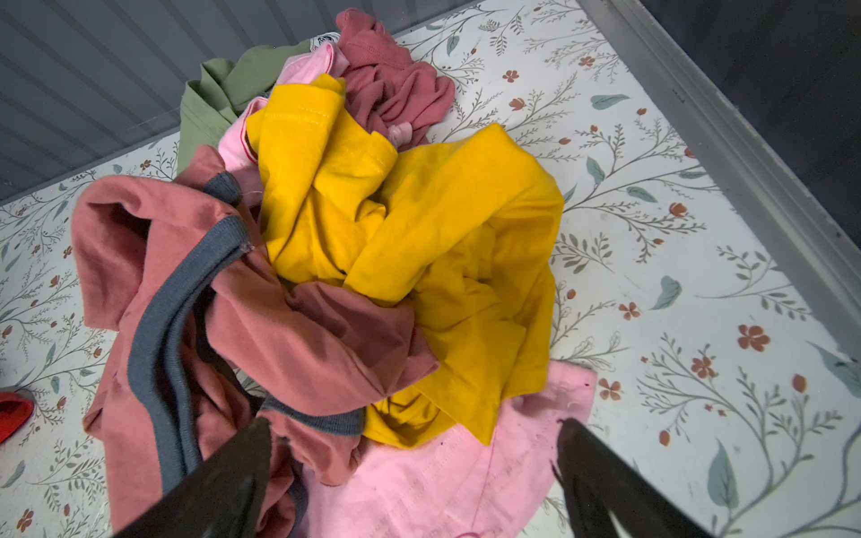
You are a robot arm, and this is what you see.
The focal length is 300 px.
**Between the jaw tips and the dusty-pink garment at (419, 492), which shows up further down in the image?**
the dusty-pink garment at (419, 492)

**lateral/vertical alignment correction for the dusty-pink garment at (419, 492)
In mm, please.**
right 5 mm, down 127 mm

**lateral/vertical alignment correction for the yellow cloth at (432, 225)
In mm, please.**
right 13 mm, up 21 mm

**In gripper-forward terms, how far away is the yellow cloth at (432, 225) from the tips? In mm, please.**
119 mm

